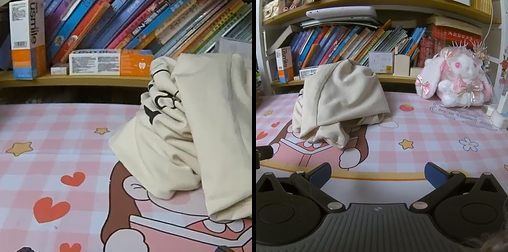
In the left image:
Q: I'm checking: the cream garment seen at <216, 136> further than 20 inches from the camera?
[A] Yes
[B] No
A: B
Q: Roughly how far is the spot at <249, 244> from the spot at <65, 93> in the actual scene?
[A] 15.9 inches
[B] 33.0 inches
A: A
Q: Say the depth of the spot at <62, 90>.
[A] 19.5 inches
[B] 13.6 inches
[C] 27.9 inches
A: A
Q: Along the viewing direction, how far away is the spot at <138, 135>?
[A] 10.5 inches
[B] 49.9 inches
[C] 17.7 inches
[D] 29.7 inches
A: A
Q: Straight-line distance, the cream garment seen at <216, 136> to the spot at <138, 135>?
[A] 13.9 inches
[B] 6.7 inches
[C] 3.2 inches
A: C
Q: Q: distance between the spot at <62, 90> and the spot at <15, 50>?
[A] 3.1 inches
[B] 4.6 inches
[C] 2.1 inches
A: B
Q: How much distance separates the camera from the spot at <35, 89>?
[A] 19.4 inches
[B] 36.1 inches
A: A
